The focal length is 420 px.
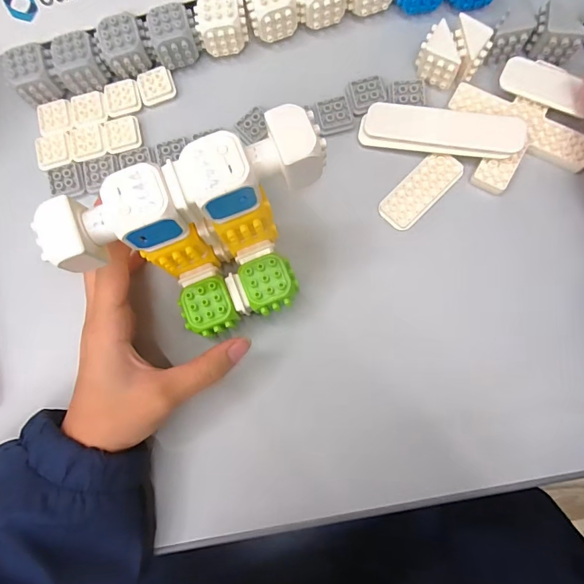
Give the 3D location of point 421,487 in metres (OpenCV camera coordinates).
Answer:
(0.085, 0.129, 0.276)

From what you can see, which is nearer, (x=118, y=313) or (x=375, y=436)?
(x=118, y=313)

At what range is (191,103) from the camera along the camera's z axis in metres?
0.335

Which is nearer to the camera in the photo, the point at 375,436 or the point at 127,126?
the point at 375,436

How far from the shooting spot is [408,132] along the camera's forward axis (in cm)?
31.2

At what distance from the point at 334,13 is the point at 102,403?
1.050 ft

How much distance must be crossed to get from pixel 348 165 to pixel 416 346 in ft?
0.468

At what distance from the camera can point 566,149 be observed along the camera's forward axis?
0.303m

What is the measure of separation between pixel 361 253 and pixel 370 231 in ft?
0.057

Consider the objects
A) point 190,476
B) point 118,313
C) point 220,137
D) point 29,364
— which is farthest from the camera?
point 29,364

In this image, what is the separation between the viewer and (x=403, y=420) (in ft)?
0.953

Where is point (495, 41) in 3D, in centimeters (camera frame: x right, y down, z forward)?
(14.3, -17.6, 30.4)

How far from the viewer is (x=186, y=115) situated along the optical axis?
1.093 feet

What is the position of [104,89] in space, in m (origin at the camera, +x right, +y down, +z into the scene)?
(-0.148, -0.160, 0.330)

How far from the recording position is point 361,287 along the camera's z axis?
31.1 centimetres

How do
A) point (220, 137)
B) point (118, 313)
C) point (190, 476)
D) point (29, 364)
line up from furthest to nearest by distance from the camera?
1. point (29, 364)
2. point (190, 476)
3. point (118, 313)
4. point (220, 137)

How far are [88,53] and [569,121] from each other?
35.1 cm

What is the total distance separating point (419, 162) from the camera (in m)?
0.315

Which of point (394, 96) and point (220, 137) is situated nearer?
point (220, 137)

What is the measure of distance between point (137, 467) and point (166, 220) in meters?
0.161

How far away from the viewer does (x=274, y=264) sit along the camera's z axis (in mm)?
265

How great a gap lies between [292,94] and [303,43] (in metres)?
0.042

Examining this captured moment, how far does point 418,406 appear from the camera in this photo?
294mm
